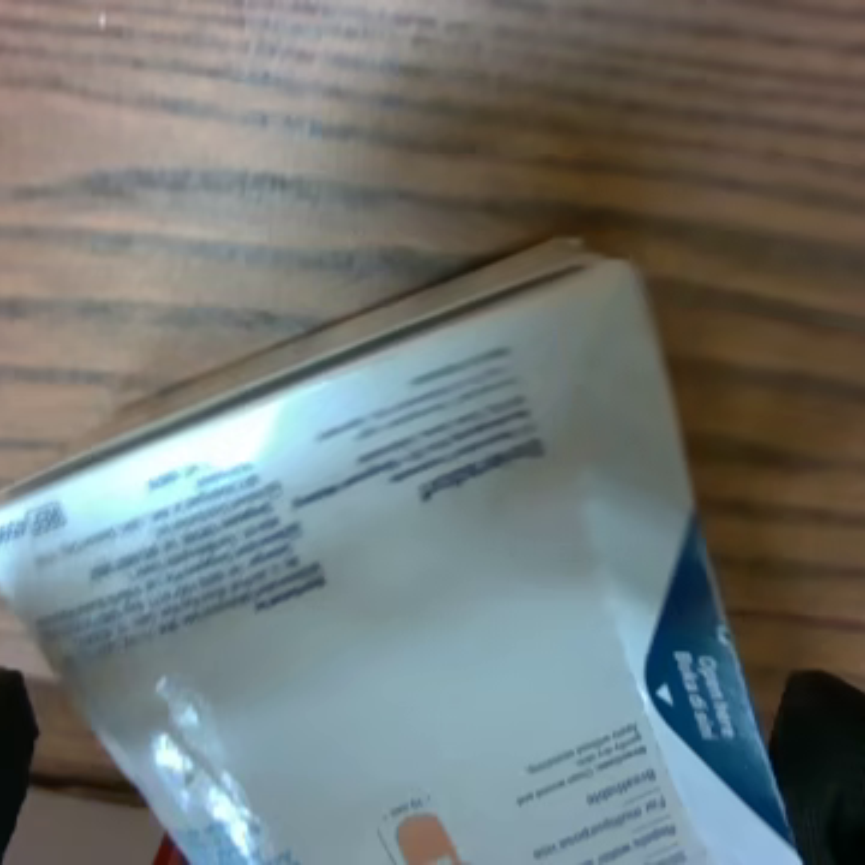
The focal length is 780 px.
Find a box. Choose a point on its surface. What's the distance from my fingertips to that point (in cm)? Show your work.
Where the fingertips would meet: at (390, 715), depth ≈ 9.5 cm
Box: at (354, 580), depth ≈ 8.4 cm
Forward = object depth - fingertip depth = 8.4 - 9.5 = -1.1 cm
Right of the fingertips ≈ -0.4 cm
Down from the fingertips ≈ -1.9 cm
Distance = √(forward² + right² + down²) = √((-1.1)² + (-0.4)² + (-1.9)²) = 2.2 cm
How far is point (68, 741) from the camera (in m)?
0.15
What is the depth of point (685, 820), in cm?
9.5
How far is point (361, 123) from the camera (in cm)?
10.8
